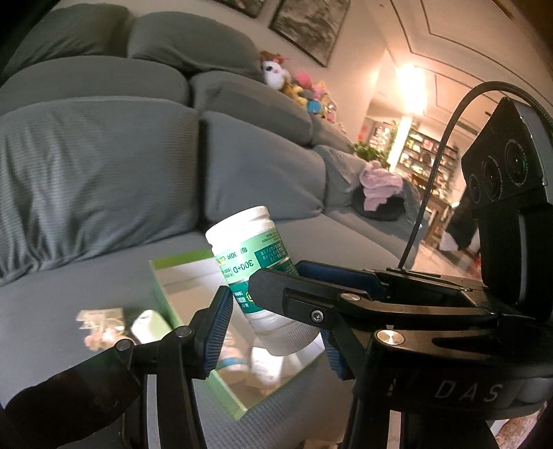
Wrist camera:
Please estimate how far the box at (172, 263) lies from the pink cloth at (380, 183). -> Approximately 141.3 centimetres.
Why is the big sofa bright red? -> It isn't red; the sofa is grey.
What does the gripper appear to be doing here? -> Moving a bottle into or out of a box
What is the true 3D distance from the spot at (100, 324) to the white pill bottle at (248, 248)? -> roughly 29.8 centimetres
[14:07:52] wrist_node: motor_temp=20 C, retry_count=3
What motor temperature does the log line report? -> 20 C
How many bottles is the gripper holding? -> One
